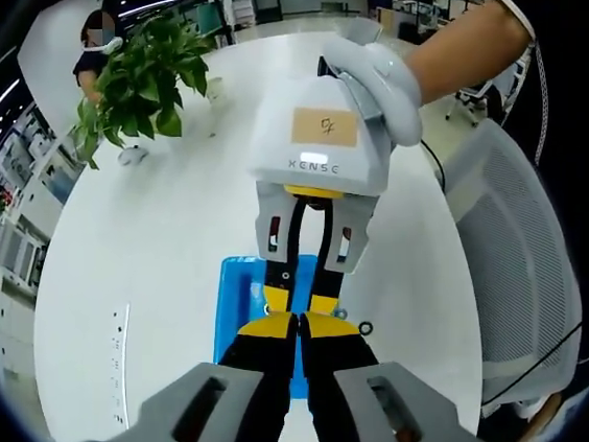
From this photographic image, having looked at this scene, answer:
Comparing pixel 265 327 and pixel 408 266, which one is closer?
pixel 265 327

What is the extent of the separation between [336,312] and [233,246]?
0.605 feet

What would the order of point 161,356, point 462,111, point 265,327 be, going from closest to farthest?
point 265,327
point 161,356
point 462,111

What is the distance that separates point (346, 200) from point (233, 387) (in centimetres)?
13.0

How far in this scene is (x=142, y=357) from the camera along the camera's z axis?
0.245 metres

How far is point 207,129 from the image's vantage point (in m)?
0.527

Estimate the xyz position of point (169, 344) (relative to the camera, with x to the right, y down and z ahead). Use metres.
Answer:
(-0.191, 0.191, 0.259)

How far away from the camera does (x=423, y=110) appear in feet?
5.356

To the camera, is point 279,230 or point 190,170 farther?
point 190,170

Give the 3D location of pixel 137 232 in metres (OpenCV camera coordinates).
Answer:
(-0.330, 0.028, 0.378)

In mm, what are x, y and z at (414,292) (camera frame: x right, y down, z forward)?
(164, 100, 261)

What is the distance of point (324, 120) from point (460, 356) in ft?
1.110

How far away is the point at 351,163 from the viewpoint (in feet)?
0.272

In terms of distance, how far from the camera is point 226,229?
353 millimetres

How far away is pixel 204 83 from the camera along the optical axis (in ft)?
1.418

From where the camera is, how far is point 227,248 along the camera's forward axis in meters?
0.335

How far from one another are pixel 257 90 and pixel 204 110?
0.599ft

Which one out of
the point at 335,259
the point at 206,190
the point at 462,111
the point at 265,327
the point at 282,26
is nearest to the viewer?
the point at 265,327

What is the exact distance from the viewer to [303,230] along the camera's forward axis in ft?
1.099

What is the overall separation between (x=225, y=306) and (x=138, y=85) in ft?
1.353

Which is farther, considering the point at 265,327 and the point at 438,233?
the point at 438,233

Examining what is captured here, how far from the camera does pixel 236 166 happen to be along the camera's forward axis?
1.403 feet

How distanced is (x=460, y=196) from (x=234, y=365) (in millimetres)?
444
